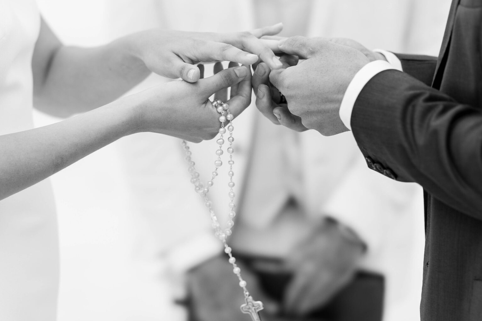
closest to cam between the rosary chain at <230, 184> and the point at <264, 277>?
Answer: the rosary chain at <230, 184>
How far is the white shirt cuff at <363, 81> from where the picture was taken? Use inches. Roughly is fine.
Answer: 49 in
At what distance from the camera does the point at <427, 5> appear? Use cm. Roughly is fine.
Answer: 183 cm
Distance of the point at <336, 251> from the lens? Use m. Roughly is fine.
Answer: 1.85 m
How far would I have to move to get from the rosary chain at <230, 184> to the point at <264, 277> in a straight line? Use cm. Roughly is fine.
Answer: 38 cm
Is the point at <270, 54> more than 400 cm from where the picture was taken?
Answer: no
